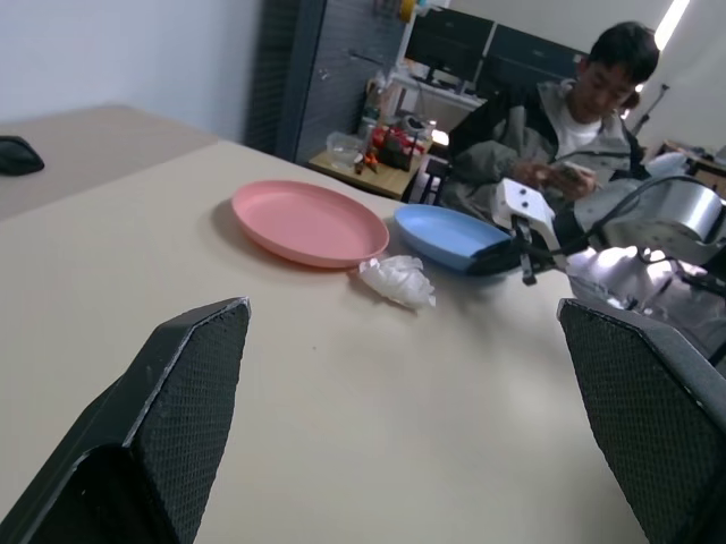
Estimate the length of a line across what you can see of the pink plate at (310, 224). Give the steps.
Real span: about 18.4 cm
Edges: (232, 204), (387, 245)
Apparent span = sqrt((387 - 232)^2 + (245 - 204)^2) = 160 px
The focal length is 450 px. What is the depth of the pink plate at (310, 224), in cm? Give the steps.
Distance from the camera = focal length * real span / apparent span = 450 * 18.4 / 160 = 51.8 cm
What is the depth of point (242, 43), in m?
1.04
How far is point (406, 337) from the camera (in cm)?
42.1
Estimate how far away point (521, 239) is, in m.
0.46
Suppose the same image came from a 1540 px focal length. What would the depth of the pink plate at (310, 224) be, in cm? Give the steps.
Distance from the camera = focal length * real span / apparent span = 1540 * 18.4 / 160 = 177.1 cm
